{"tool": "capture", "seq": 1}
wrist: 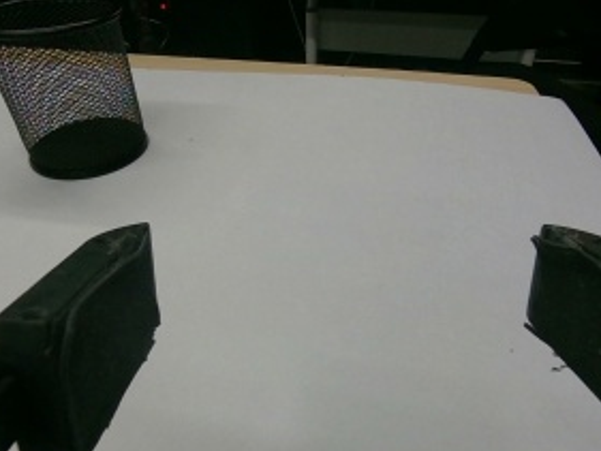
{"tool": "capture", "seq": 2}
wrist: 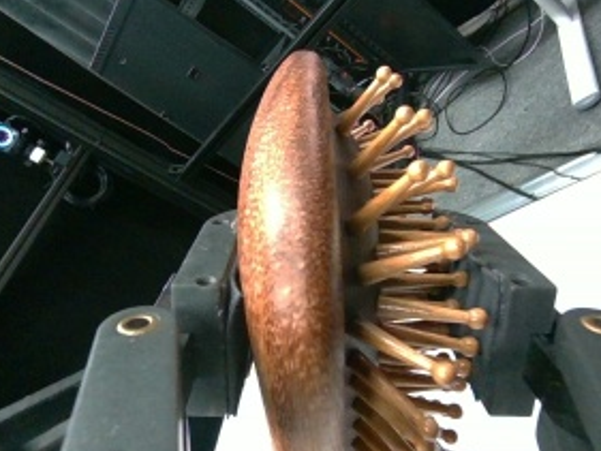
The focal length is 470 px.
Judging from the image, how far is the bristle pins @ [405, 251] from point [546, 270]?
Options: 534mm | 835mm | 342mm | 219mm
342mm

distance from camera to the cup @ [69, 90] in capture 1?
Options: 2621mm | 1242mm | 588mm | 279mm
279mm

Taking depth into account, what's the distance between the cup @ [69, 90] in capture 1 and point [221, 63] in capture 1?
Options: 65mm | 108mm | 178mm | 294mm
294mm

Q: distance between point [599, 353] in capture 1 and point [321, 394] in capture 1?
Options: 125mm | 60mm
125mm

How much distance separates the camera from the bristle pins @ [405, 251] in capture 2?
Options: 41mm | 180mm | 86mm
86mm

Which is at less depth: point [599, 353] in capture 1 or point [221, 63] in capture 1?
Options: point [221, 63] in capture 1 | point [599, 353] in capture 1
point [599, 353] in capture 1

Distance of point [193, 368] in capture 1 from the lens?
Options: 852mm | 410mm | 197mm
197mm

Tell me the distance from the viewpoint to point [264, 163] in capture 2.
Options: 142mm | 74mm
74mm

